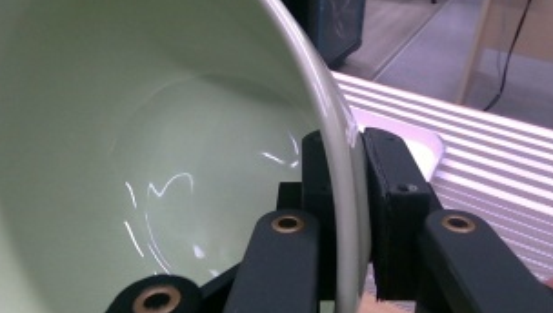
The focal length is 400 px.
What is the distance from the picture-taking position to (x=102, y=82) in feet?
0.56

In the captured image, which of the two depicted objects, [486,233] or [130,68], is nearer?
[486,233]

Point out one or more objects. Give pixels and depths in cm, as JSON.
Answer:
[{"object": "bowl", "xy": [115, 173], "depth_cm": 17.8}]

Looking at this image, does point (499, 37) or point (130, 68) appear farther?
point (499, 37)

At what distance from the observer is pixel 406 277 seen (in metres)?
0.08

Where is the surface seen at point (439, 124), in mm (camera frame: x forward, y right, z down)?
(443, 190, -37)

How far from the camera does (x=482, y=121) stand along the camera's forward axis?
0.45m

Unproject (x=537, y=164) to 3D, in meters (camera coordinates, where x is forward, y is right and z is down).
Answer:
(0.380, 0.268, 0.009)

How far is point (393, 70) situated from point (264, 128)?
2026mm

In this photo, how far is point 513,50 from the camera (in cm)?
137.0

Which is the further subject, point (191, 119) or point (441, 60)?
point (441, 60)

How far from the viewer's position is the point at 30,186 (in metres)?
0.17

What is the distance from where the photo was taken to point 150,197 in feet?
0.58

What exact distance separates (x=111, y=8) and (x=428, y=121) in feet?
1.27

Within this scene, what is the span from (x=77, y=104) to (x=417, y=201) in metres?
0.15

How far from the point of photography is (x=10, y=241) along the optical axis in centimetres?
15.8

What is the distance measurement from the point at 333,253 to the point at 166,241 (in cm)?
11.3

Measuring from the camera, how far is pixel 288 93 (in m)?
0.15
